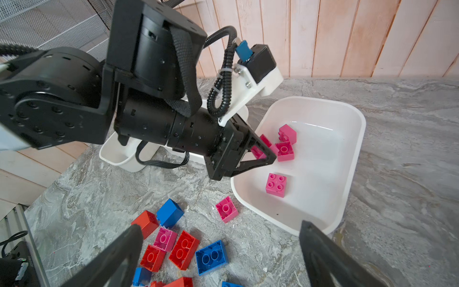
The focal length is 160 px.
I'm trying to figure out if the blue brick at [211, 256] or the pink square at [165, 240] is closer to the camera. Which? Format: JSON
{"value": "blue brick"}
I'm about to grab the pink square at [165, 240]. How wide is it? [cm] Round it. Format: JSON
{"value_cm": 4}
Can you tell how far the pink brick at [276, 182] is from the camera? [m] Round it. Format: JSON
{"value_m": 0.30}
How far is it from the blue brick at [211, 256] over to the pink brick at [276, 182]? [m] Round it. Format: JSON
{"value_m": 0.16}
